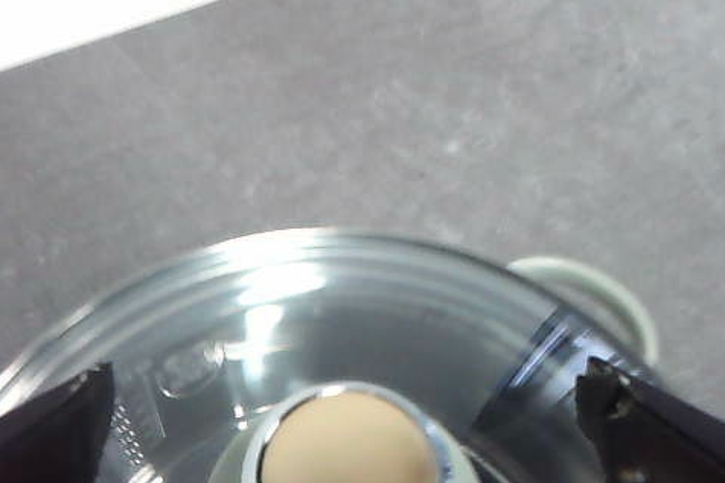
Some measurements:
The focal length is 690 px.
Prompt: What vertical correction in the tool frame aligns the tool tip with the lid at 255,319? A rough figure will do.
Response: down by 0.05 meters

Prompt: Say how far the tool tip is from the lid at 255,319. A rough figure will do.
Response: 0.13 meters

